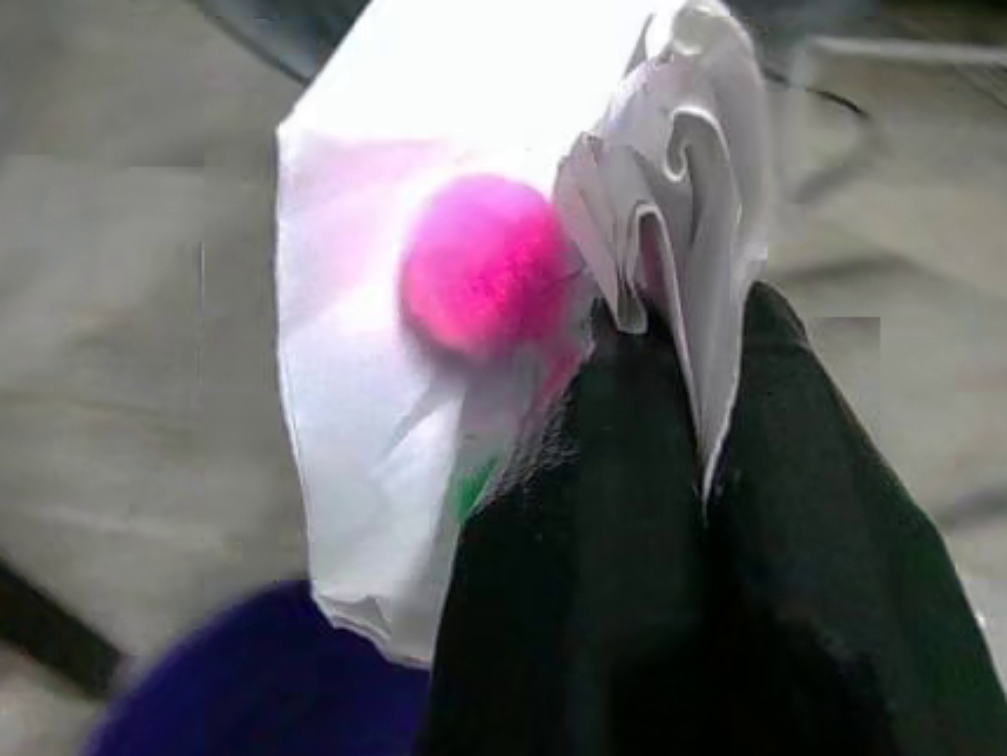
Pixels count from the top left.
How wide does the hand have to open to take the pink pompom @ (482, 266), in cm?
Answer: 1.8 cm.
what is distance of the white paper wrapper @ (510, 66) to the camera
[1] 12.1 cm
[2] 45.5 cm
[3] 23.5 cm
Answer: 1
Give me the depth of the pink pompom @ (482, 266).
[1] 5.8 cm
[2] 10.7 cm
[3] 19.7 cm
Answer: 2
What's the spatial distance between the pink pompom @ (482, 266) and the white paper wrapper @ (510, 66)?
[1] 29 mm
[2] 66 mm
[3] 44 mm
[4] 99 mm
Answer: 1
